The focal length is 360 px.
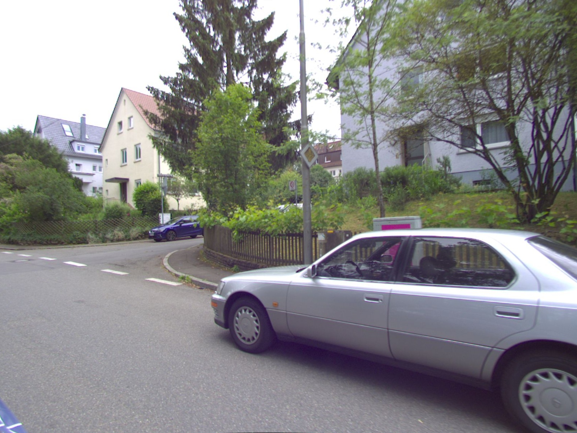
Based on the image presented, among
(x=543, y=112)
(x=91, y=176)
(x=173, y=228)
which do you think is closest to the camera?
(x=543, y=112)

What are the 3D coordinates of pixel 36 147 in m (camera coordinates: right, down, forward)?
(-22.88, -6.14, 31.53)

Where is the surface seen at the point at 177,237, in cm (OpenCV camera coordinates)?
(-661, 124, 2111)

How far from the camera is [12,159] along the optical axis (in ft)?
97.5

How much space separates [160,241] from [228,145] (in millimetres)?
12062

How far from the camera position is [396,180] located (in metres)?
13.7

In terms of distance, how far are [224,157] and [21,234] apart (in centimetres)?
1781

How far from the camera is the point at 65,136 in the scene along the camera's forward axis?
150ft

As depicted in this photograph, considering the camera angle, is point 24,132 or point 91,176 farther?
point 91,176

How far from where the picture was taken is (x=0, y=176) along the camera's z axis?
86.1ft

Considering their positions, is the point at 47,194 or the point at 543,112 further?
the point at 47,194

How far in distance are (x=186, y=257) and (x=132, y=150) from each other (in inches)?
837

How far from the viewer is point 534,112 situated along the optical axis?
944 cm

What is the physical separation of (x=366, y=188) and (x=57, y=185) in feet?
59.3

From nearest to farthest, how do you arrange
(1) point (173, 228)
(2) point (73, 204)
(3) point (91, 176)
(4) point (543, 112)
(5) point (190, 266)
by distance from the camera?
1. (4) point (543, 112)
2. (5) point (190, 266)
3. (1) point (173, 228)
4. (2) point (73, 204)
5. (3) point (91, 176)

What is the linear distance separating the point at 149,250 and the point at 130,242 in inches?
251

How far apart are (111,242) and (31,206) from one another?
4763mm

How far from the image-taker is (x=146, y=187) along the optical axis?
25.0 metres

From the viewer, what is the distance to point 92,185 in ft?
150

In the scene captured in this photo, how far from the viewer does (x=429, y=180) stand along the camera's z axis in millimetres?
13041

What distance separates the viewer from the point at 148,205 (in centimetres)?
2454

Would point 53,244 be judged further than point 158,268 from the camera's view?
Yes

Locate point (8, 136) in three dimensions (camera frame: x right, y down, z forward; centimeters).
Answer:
(-2367, -657, 2922)
